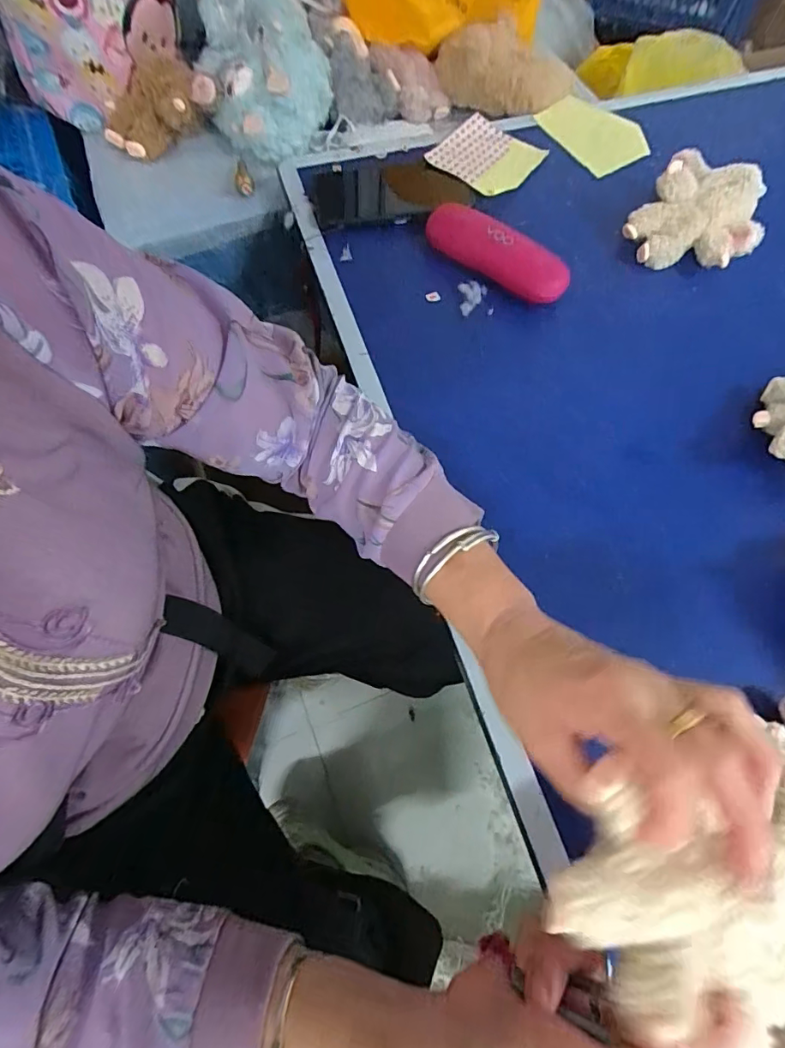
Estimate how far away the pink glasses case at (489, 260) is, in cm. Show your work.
Endpoints: (430, 214), (564, 292)
True size ≈ 15.2 cm
Size in pixels = sqrt((564 - 430)^2 + (292 - 214)^2) = 155 px
Focal length ≈ 490 px
Depth = focal length * true size / size in pixels = 490 * 15.2 / 155 = 48.1 cm
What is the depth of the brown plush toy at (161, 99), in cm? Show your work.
Endpoints: (182, 59), (132, 158)
True size ≈ 12.6 cm
Size in pixels = sqrt((182 - 132)^2 + (158 - 59)^2) = 111 px
Depth = focal length * true size / size in pixels = 490 * 12.6 / 111 = 55.6 cm
